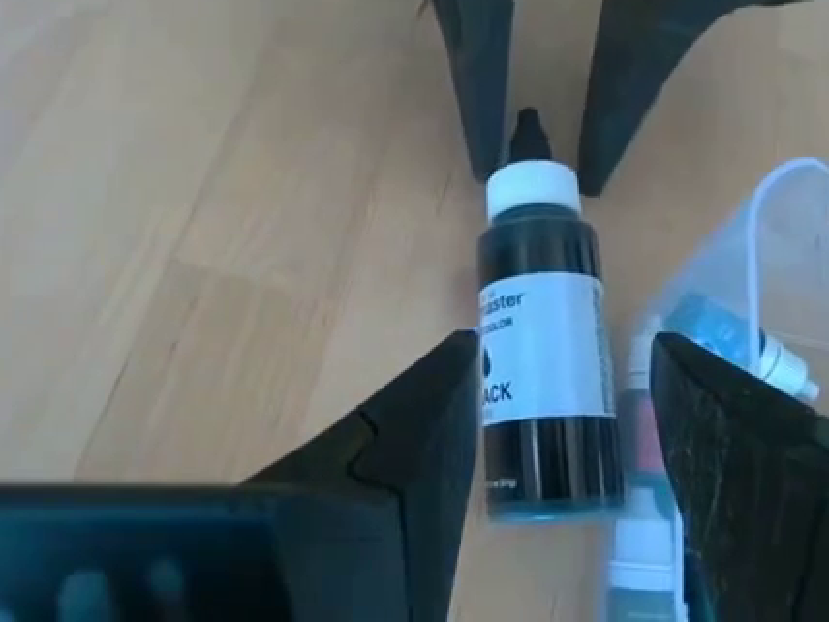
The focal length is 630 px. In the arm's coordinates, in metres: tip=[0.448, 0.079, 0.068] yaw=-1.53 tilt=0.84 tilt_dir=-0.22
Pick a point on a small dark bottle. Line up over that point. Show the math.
Small dark bottle: pixel (549, 392)
Where the gripper would land: (500, 431)
Gap right in the picture ≈ 0.010 m
Gap up in the picture ≈ 0.009 m
Picture right, in the arm's axes = (cos(yaw), sin(yaw)) = (cos(-1.53), sin(-1.53)) = (0.041, -0.999)
Picture up, in the arm's axes = (-sin(yaw), cos(yaw)) = (0.999, 0.041)
Move = gap right × picture right + gap up × picture up = 0.010 × (0.041, -0.999) + 0.009 × (0.999, 0.041) = (0.009, -0.010) m
New position = tip + move = (0.448, 0.079) + (0.009, -0.010) = (0.457, 0.069) m
Distance to move = √(0.009² + (-0.010)²) = 0.013 m
Lined up to begin with (within 0.02 m)? 0.013 < 0.02, so yes
